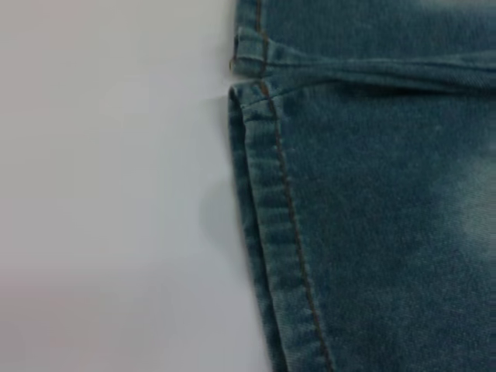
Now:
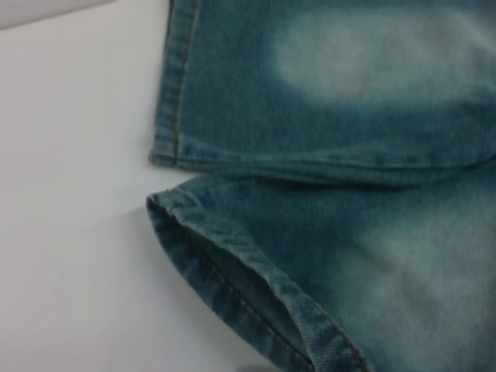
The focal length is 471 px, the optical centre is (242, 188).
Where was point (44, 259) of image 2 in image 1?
[107, 152]
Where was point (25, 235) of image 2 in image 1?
[83, 126]
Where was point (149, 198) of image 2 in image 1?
[231, 88]
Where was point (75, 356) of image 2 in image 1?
[145, 258]
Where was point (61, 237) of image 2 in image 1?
[125, 129]
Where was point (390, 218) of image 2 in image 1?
out of view
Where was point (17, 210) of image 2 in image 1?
[73, 97]
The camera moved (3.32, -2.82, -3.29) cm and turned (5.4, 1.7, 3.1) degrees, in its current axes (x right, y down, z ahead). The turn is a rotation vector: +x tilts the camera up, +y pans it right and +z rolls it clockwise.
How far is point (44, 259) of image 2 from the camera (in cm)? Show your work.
Same point in image 1: (107, 152)
Lens distortion: small
With the camera's turn undone = (107, 152) rotated by (-5.4, -1.7, -3.1) degrees = (91, 204)
Parallax in y = 204 − 259 = -55 px
Pixels from centre = 204 − 188 = 16 px
Depth = (focal length × move down − pixels from centre × move ahead) ÷ parallax = (471 × (-2.82) − 16 × (-3.29)) ÷ (-55) = (-1328.22 − (-52.64)) ÷ (-55) = -1275.58 ÷ (-55) = 23.2 cm
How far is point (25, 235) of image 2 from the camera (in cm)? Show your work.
Same point in image 1: (83, 126)
Lens distortion: small
With the camera's turn undone = (83, 126) rotated by (-5.4, -1.7, -3.1) degrees = (67, 179)
Parallax in y = 179 − 235 = -56 px
Pixels from centre = 179 − 188 = -9 px
Depth = (focal length × move down − pixels from centre × move ahead) ÷ parallax = (471 × (-2.82) − (-9) × (-3.29)) ÷ (-56) = (-1328.22 − 29.61) ÷ (-56) = -1357.83 ÷ (-56) = 24.2 cm
